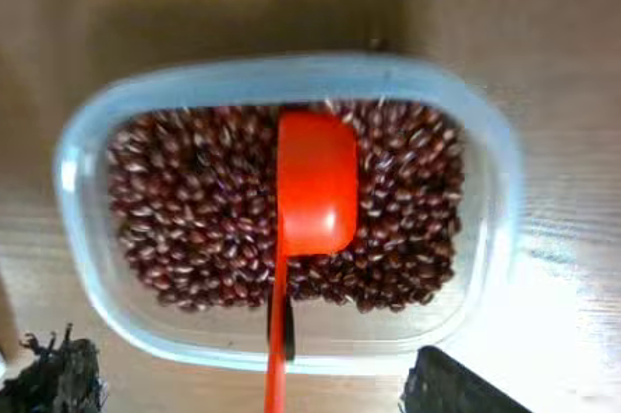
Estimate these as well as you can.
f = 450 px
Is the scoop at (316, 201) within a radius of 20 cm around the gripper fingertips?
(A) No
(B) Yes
B

